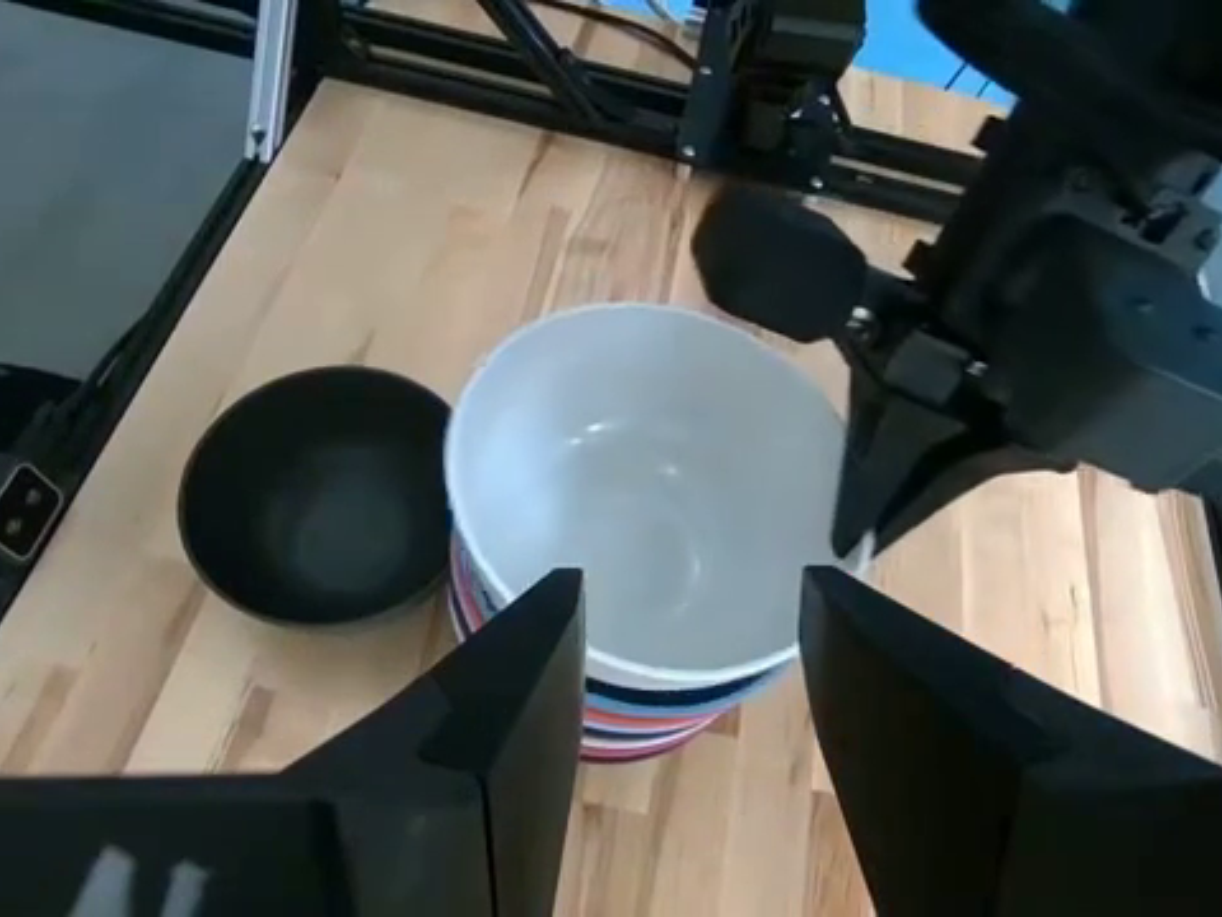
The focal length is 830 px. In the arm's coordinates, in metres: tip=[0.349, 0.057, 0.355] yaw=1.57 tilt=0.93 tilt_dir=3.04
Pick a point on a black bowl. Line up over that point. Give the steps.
Black bowl: at (311, 492)
Going straight down, the gripper lands at: (550, 877)
Error right in the image ≈ -0.151 m
Error up in the image ≈ 0.195 m
Image right, in the arm's axes = (cos(yaw), sin(yaw)) = (cos(1.57), sin(1.57)) = (0.001, 1.000)
Image up, in the arm's axes = (-sin(yaw), cos(yaw)) = (-1.000, 0.001)
Move = error right * image right + error up * image up = -0.151 * (0.001, 1.000) + 0.195 * (-1.000, 0.001) = (-0.195, -0.151) m
Target = tip + move = (0.349, 0.057) + (-0.195, -0.151) = (0.154, -0.094) m
Distance to move = sqrt((-0.195)^2 + (-0.151)^2) = 0.247 m
Lined up already (within 0.02 m)? 0.247 >= 0.02, so no
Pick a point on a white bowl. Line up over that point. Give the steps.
White bowl: at (645, 444)
Going straight down, the gripper lands at: (550, 877)
Error right in the image ≈ 0.021 m
Error up in the image ≈ 0.144 m
Image right, in the arm's axes = (cos(yaw), sin(yaw)) = (cos(1.57), sin(1.57)) = (0.001, 1.000)
Image up, in the arm's axes = (-sin(yaw), cos(yaw)) = (-1.000, 0.001)
Move = error right * image right + error up * image up = 0.021 * (0.001, 1.000) + 0.144 * (-1.000, 0.001) = (-0.144, 0.021) m
Target = tip + move = (0.349, 0.057) + (-0.144, 0.021) = (0.205, 0.078) m
Distance to move = sqrt((-0.144)^2 + 0.021^2) = 0.146 m
Lined up already (within 0.02 m)? 0.146 >= 0.02, so no
